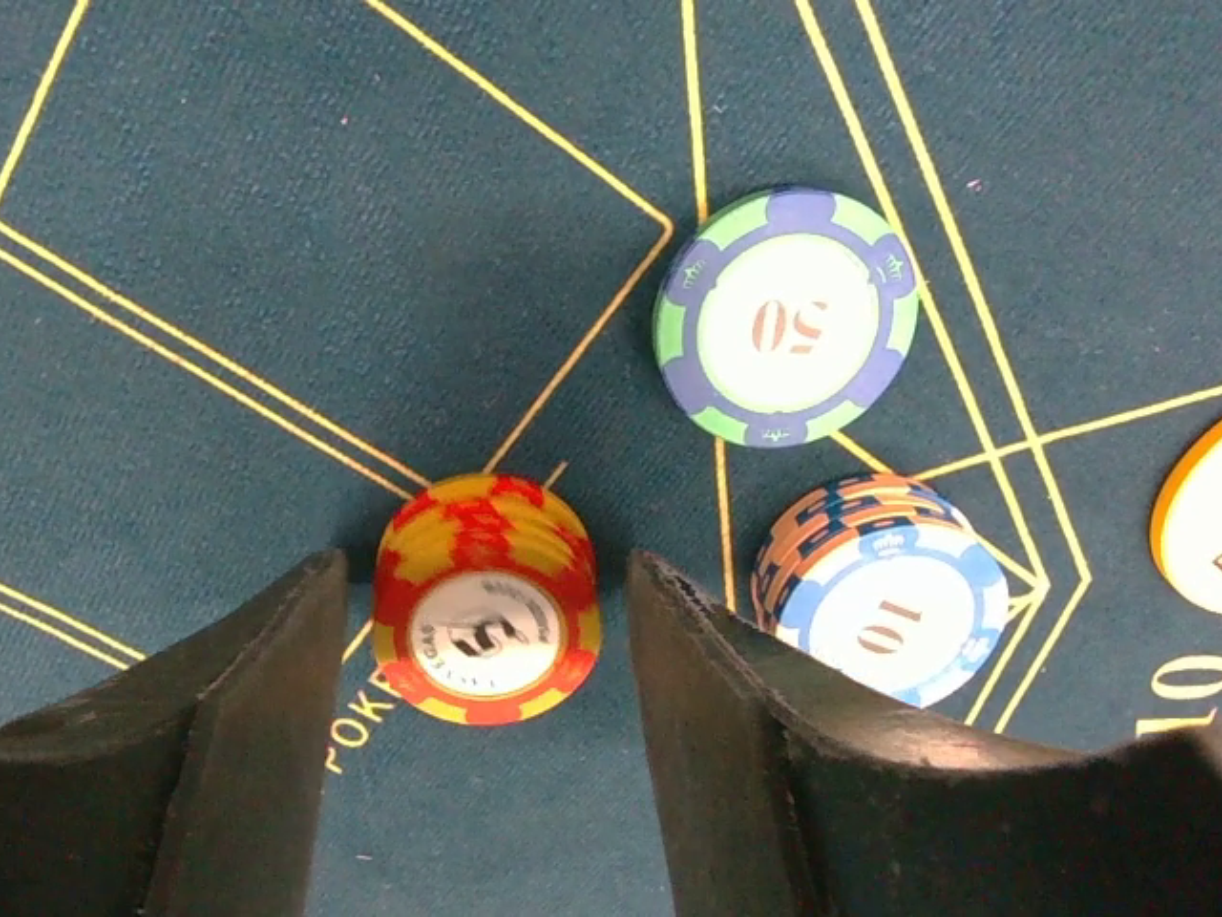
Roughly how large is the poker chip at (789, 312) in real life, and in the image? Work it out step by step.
Real size ≈ 4.0 cm
Opposite edges: (687, 415), (883, 219)
Apparent size = sqrt((883 - 687)^2 + (415 - 219)^2) = 277 px
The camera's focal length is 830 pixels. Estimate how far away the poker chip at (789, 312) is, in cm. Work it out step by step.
Depth = focal length * real size / apparent size = 830 * 4.0 / 277 = 12.0 cm
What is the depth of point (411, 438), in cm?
14.3
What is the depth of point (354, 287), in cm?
13.2
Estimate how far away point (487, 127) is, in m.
0.123
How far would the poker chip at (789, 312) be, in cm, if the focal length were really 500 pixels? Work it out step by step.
Depth = focal length * real size / apparent size = 500 * 4.0 / 277 = 7.2 cm
